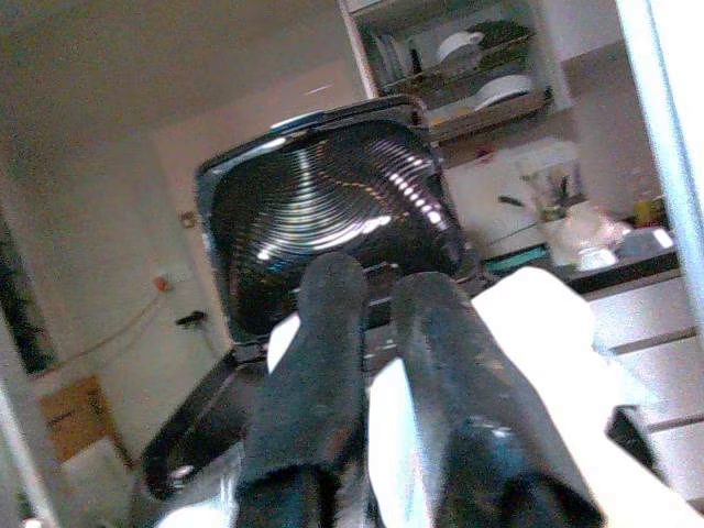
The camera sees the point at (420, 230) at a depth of 80.8 centimeters.
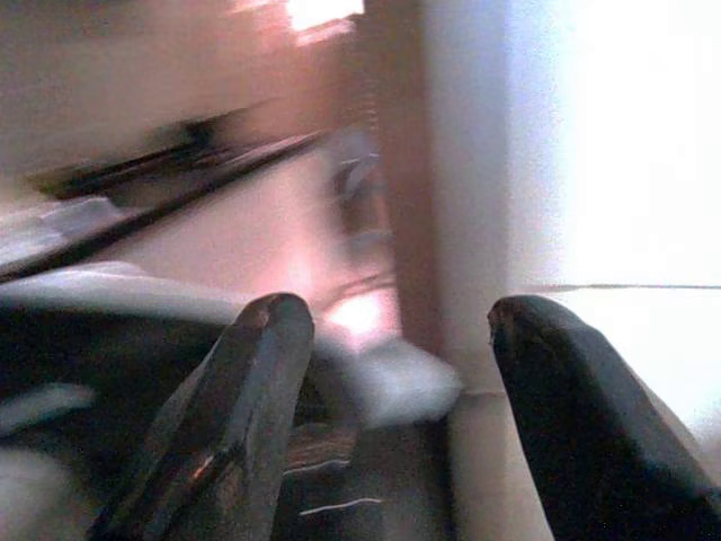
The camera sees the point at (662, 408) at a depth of 6.3 centimeters.
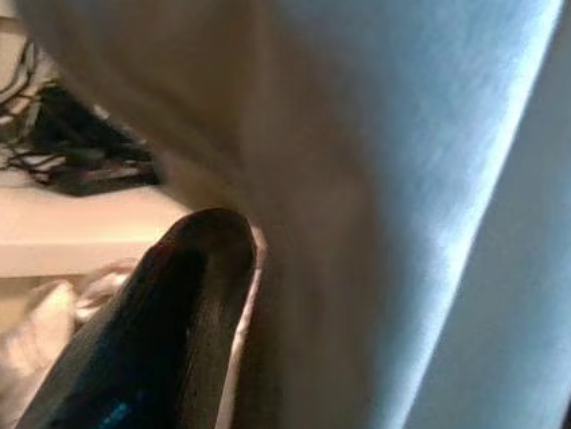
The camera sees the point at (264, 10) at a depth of 6.0 centimeters.
